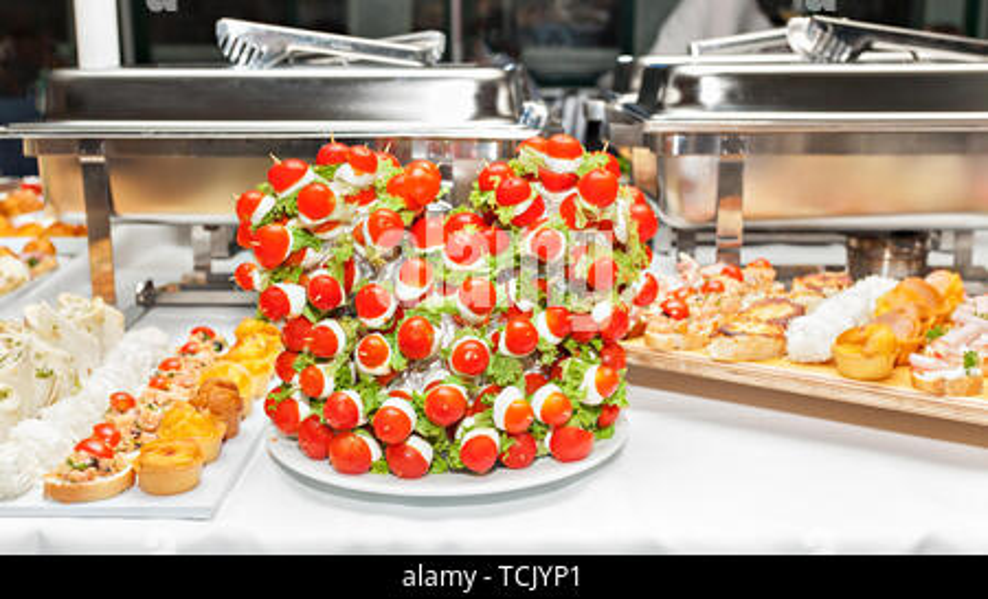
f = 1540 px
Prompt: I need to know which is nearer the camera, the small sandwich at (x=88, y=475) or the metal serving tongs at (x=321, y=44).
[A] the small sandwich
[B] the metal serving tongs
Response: A

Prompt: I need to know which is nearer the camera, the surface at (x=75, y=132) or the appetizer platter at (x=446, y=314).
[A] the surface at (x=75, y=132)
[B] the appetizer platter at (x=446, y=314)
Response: B

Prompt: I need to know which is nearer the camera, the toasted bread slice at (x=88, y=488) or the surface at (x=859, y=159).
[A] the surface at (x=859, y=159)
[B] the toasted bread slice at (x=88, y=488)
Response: B

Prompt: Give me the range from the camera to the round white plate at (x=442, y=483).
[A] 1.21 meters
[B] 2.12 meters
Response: A

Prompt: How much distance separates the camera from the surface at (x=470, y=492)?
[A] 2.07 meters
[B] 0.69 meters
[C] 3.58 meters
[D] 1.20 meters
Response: D

